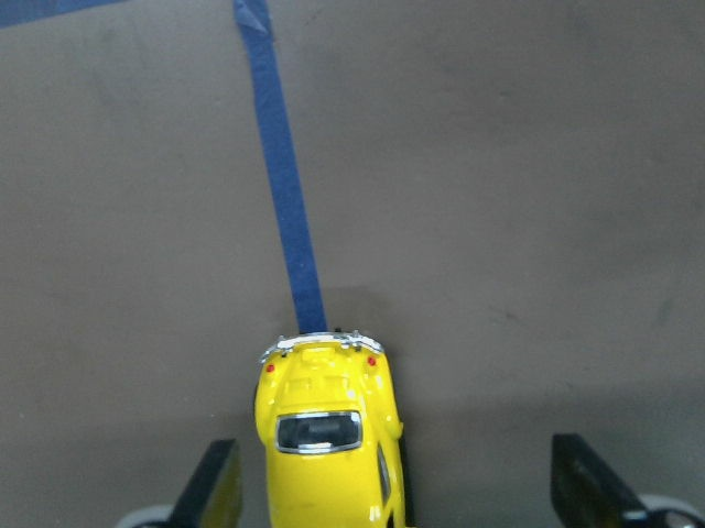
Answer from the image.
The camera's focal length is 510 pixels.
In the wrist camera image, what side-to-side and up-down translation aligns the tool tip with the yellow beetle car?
2.0 cm to the left and 1.2 cm up
